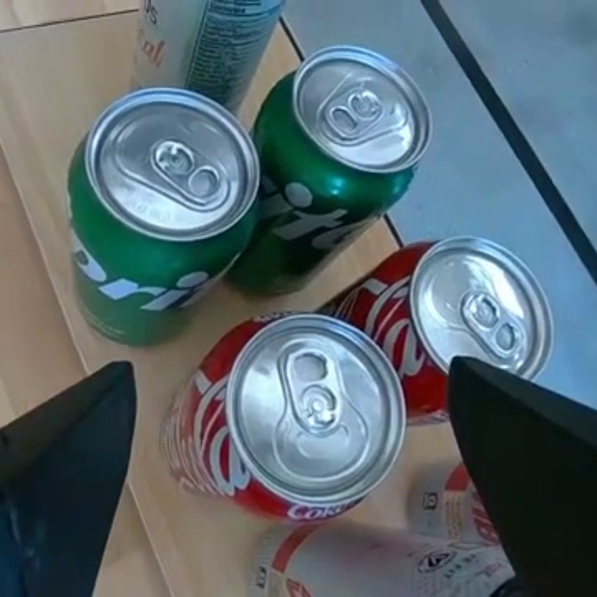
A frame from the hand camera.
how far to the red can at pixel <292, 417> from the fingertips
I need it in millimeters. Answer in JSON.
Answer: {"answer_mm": 49}
